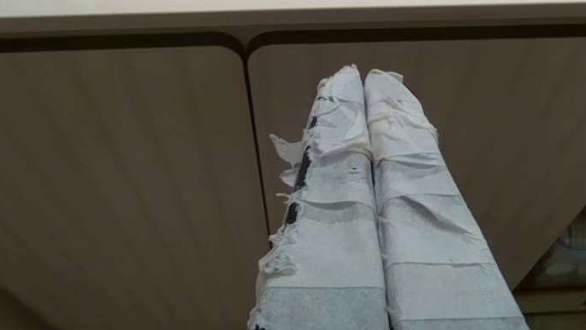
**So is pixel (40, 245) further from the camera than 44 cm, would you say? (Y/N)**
Y.

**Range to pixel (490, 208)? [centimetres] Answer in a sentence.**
I'd estimate 70 cm.

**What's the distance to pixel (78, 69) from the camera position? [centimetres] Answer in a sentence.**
Its depth is about 45 cm.

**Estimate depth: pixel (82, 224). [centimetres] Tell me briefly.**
Roughly 70 cm from the viewpoint.

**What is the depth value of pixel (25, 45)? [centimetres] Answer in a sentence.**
I'd estimate 44 cm.

